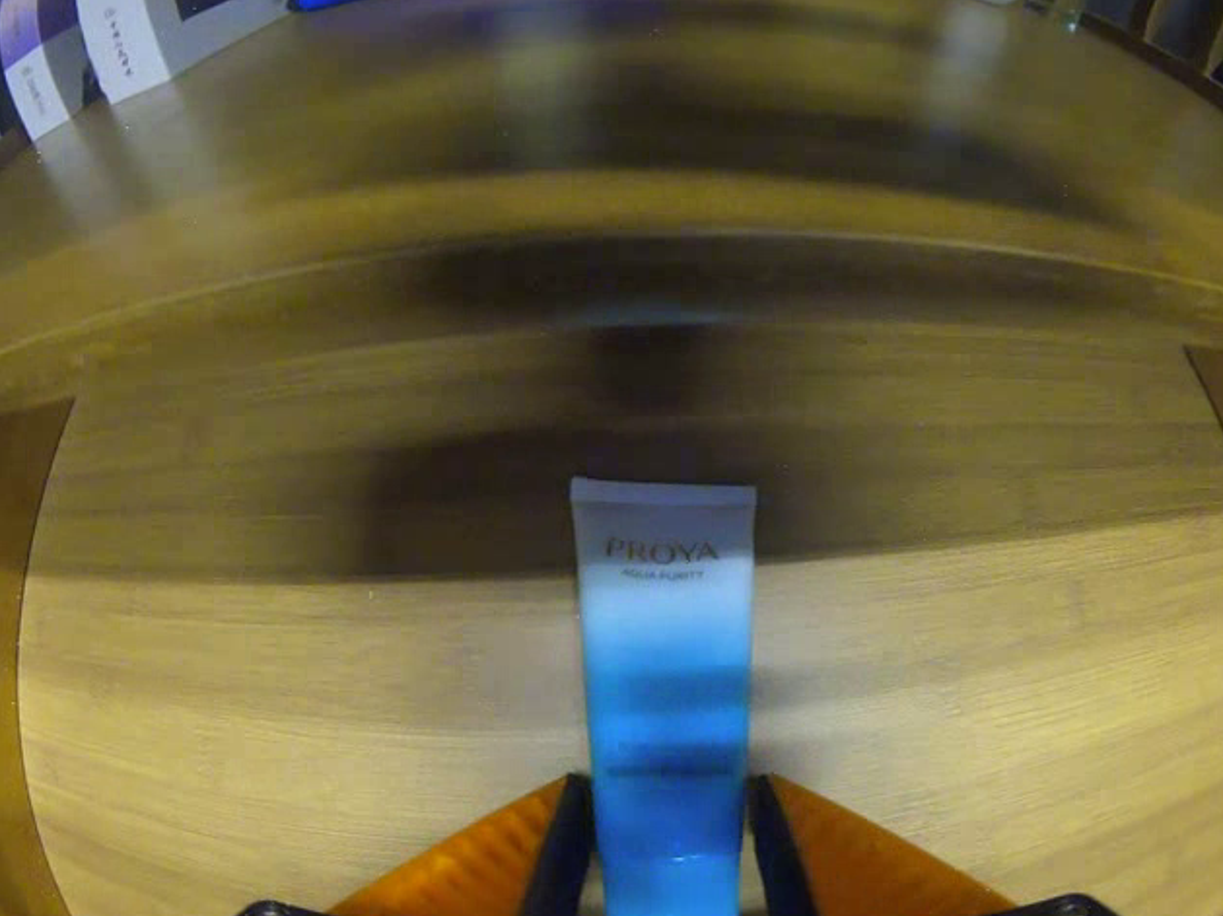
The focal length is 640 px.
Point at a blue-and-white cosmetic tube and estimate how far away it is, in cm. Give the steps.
Location: (667, 631)
Edges: (586, 708), (749, 711)
Size in pixels = sqrt((749 - 586)^2 + (711 - 708)^2) = 163 px
Physical size: about 3.7 cm
Depth = focal length * physical size / size in pixels = 640 * 3.7 / 163 = 14.5 cm
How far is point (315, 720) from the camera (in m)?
0.141
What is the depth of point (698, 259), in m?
0.198
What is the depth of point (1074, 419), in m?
0.192
